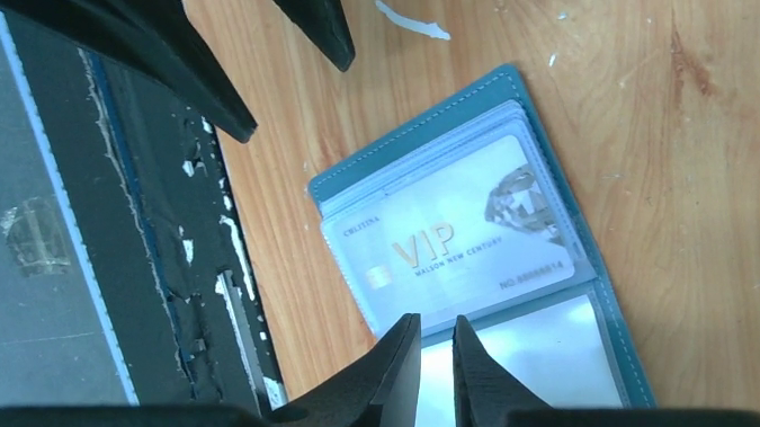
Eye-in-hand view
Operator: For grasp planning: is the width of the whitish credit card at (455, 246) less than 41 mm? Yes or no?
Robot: No
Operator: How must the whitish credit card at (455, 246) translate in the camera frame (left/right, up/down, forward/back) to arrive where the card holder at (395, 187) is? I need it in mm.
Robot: 23 to the left, 22 up, 3 forward
